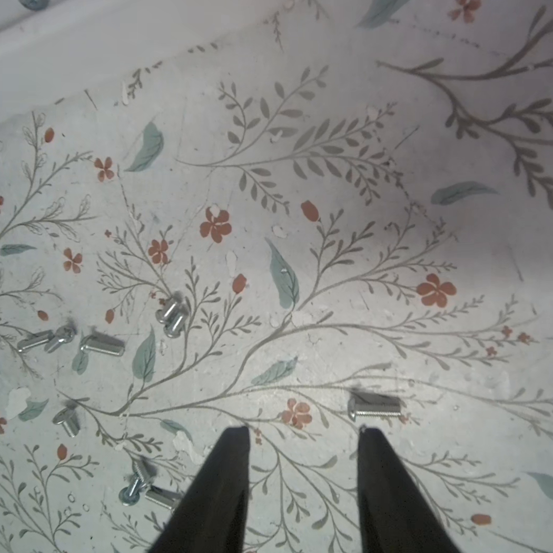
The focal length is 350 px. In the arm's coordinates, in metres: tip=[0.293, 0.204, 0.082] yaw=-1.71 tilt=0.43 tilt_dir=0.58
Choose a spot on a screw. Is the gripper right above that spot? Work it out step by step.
Screw: at (363, 407)
Where the gripper would land: (348, 342)
Error right in the picture ≈ 0.008 m
Error up in the picture ≈ -0.027 m
Picture right, in the arm's axes = (cos(yaw), sin(yaw)) = (cos(-1.71), sin(-1.71)) = (-0.139, -0.990)
Picture up, in the arm's axes = (-sin(yaw), cos(yaw)) = (0.990, -0.139)
Move = error right × picture right + error up × picture up = 0.008 × (-0.139, -0.990) + (-0.027) × (0.990, -0.139) = (-0.028, -0.004) m
Goal = tip + move = (0.293, 0.204) + (-0.028, -0.004) = (0.265, 0.200) m
Length of the move = √((-0.028)² + (-0.004)²) = 0.028 m
Lined up (within 0.02 m)? 0.028 ≥ 0.02, so no
